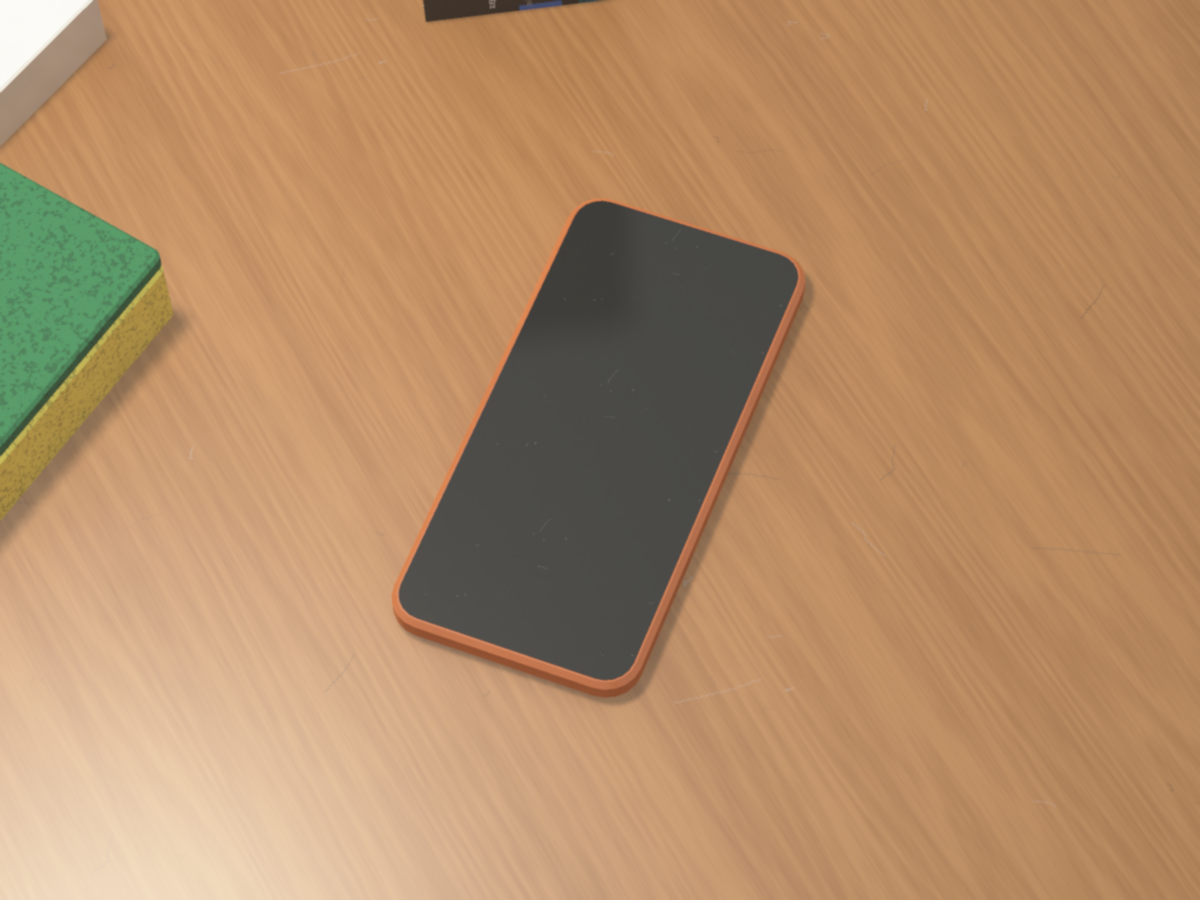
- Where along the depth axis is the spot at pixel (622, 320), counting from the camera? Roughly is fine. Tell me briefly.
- 41in or so.
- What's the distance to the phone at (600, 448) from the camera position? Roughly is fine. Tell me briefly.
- Looks like 40in.
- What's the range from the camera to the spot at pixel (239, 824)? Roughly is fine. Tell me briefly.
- 38in or so.
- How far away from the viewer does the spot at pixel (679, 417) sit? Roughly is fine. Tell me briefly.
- Around 40in.
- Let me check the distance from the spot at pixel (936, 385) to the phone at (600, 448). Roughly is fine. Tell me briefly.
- I get 4in.
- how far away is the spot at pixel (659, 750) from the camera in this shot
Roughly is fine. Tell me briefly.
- 39in, roughly.
